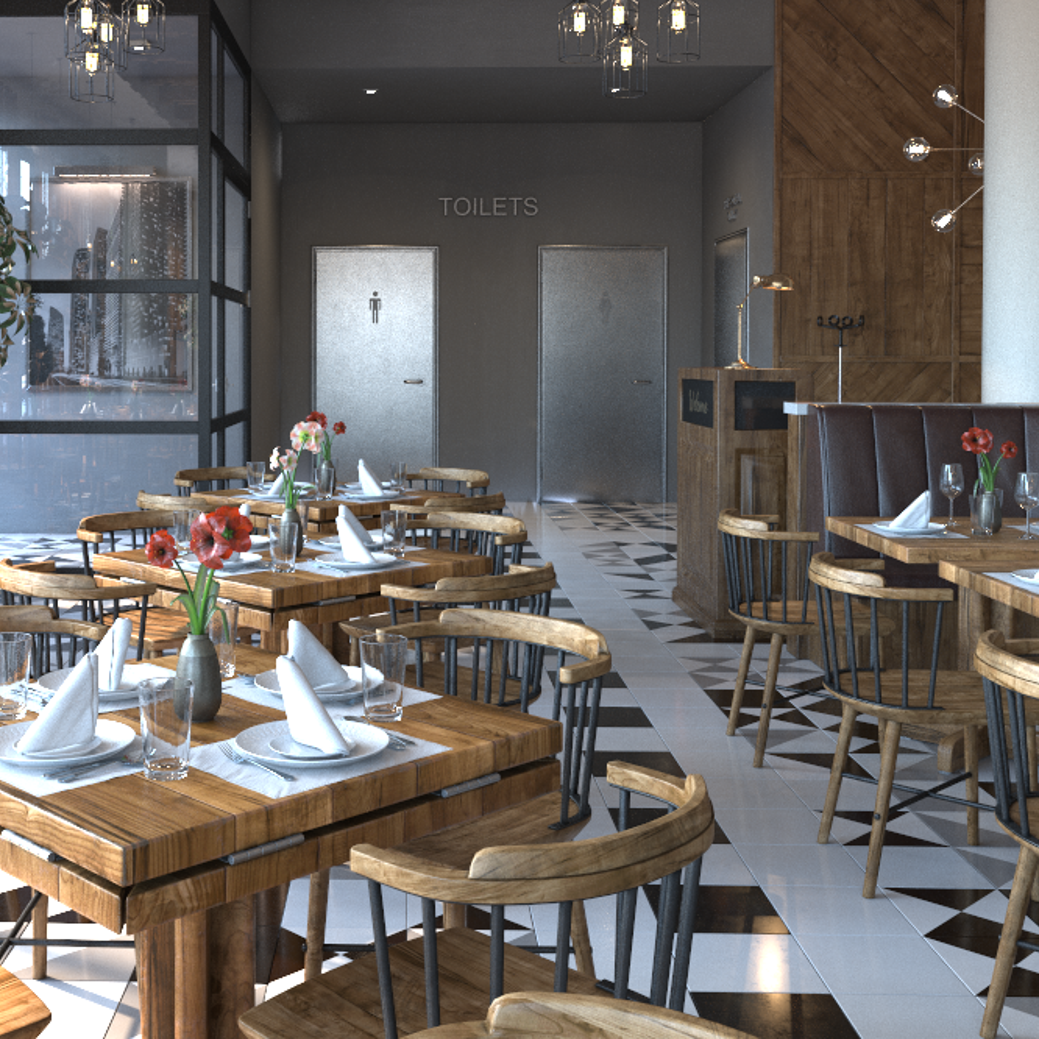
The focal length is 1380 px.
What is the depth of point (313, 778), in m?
2.010
